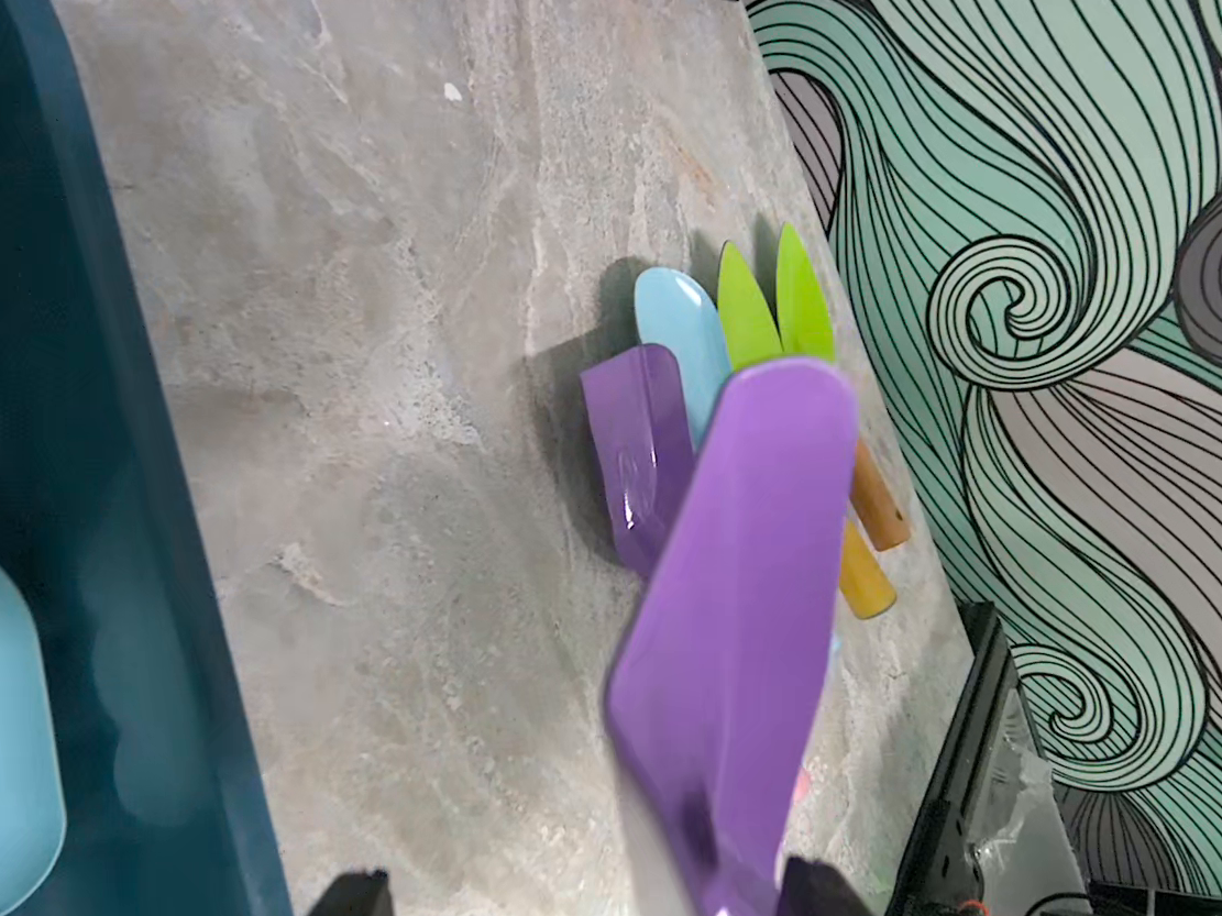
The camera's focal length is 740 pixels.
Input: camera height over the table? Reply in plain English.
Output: The camera is 20.9 cm above the table.
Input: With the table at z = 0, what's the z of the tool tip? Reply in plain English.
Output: The fingertips are 13.4 cm off the table.
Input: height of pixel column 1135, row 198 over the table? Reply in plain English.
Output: Pixel column 1135, row 198 is 16.0 cm above the table.
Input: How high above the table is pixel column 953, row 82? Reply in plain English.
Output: Pixel column 953, row 82 is 8.4 cm above the table.
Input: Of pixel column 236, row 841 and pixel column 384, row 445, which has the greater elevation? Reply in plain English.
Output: The one that's higher is pixel column 236, row 841.
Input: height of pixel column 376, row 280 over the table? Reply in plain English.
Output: Relative to the table, the height of pixel column 376, row 280 is 0.0 cm.
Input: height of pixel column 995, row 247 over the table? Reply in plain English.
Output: Measured up from the table, pixel column 995, row 247 is at 7.7 cm.
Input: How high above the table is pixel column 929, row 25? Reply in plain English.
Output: Pixel column 929, row 25 is 8.1 cm above the table.
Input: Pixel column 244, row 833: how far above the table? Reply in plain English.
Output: Pixel column 244, row 833 is 6.5 cm above the table.
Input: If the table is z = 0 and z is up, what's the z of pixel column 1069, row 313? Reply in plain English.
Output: Pixel column 1069, row 313 is 10.8 cm above the table.
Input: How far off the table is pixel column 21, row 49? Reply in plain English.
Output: Measured up from the table, pixel column 21, row 49 is at 6.9 cm.
